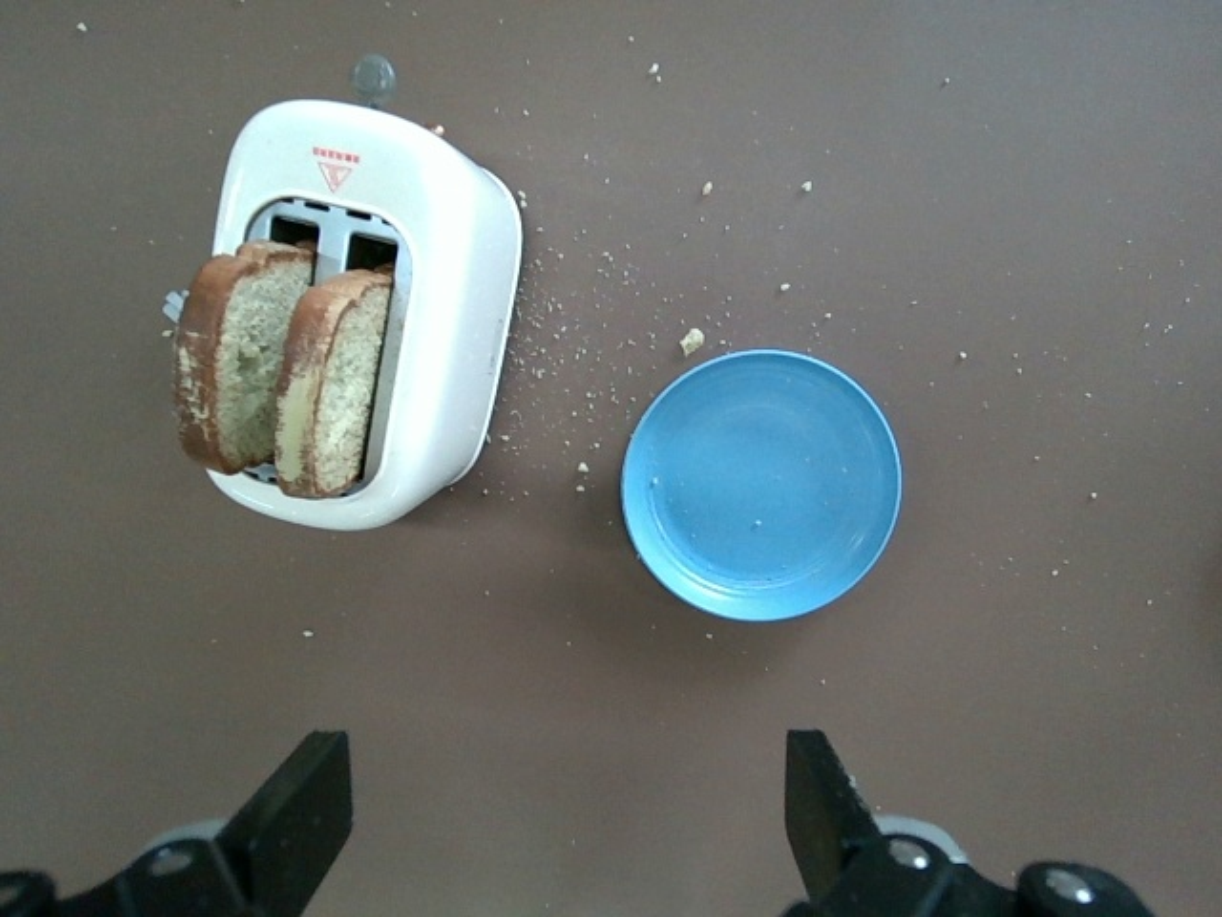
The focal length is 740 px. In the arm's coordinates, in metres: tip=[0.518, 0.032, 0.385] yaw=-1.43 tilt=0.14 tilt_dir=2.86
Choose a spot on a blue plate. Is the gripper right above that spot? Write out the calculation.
Blue plate: at (760, 467)
Spot straight below the gripper: (633, 442)
Offset right in the image ≈ 0.091 m
Offset up in the image ≈ -0.022 m
Image right, in the arm's axes = (cos(yaw), sin(yaw)) = (cos(-1.43), sin(-1.43)) = (0.140, -0.990)
Image up, in the arm's axes = (-sin(yaw), cos(yaw)) = (0.990, 0.140)
Move = offset right * image right + offset up * image up = 0.091 * (0.140, -0.990) + (-0.022) * (0.990, 0.140) = (-0.009, -0.093) m
New position = tip + move = (0.518, 0.032) + (-0.009, -0.093) = (0.509, -0.061) m
Length of the move = sqrt((-0.009)^2 + (-0.093)^2) = 0.093 m
Lined up (within 0.02 m)? 0.093 >= 0.02, so no
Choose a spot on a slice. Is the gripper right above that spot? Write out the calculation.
Slice: at (333, 344)
Spot straight below the gripper: (633, 442)
Offset right in the image ≈ -0.122 m
Offset up in the image ≈ 0.080 m
Image right, in the arm's axes = (cos(yaw), sin(yaw)) = (cos(-1.43), sin(-1.43)) = (0.140, -0.990)
Image up, in the arm's axes = (-sin(yaw), cos(yaw)) = (0.990, 0.140)
Move = offset right * image right + offset up * image up = -0.122 * (0.140, -0.990) + 0.080 * (0.990, 0.140) = (0.062, 0.132) m
New position = tip + move = (0.518, 0.032) + (0.062, 0.132) = (0.580, 0.164) m
Length of the move = sqrt(0.062^2 + 0.132^2) = 0.146 m
Lined up (within 0.02 m)? 0.146 >= 0.02, so no
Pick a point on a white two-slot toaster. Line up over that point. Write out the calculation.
White two-slot toaster: at (350, 180)
Spot straight below the gripper: (633, 442)
Offset right in the image ≈ -0.133 m
Offset up in the image ≈ 0.157 m
Image right, in the arm's axes = (cos(yaw), sin(yaw)) = (cos(-1.43), sin(-1.43)) = (0.140, -0.990)
Image up, in the arm's axes = (-sin(yaw), cos(yaw)) = (0.990, 0.140)
Move = offset right * image right + offset up * image up = -0.133 * (0.140, -0.990) + 0.157 * (0.990, 0.140) = (0.137, 0.154) m
New position = tip + move = (0.518, 0.032) + (0.137, 0.154) = (0.655, 0.186) m
Length of the move = sqrt(0.137^2 + 0.154^2) = 0.206 m
Lined up before moving (within 0.02 m)? 0.206 >= 0.02, so no
